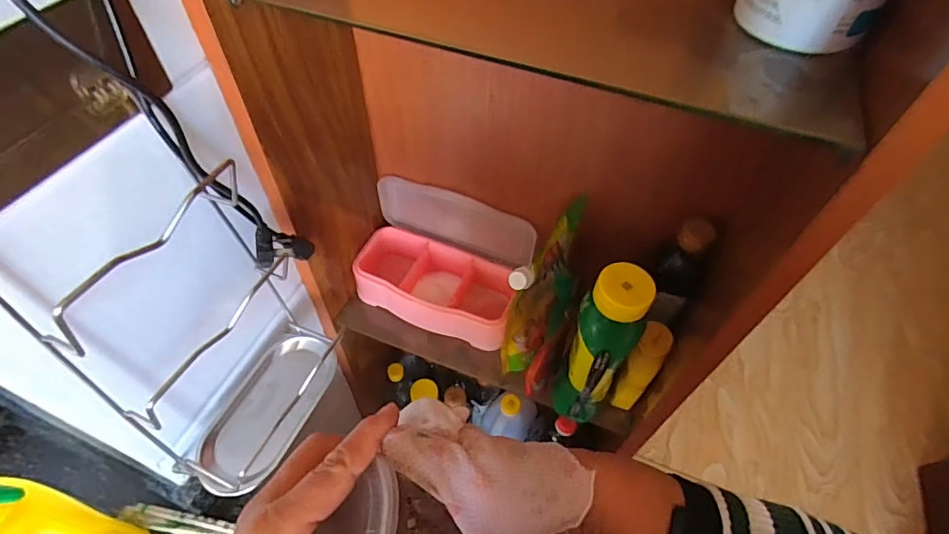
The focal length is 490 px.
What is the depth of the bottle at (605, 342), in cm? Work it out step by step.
Edges: (635, 264), (574, 421)
Actual size ≈ 18.5 cm
Size in the image = √((635 - 574)² + (421 - 264)²) = 168 px
Depth = focal length · actual size / size in the image = 490 · 18.5 / 168 = 54.0 cm
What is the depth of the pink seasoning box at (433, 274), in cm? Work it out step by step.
Edges: (371, 234), (527, 288)
Actual size ≈ 22.6 cm
Size in the image = √((527 - 371)² + (288 - 234)²) = 165 px
Depth = focal length · actual size / size in the image = 490 · 22.6 / 165 = 67.1 cm
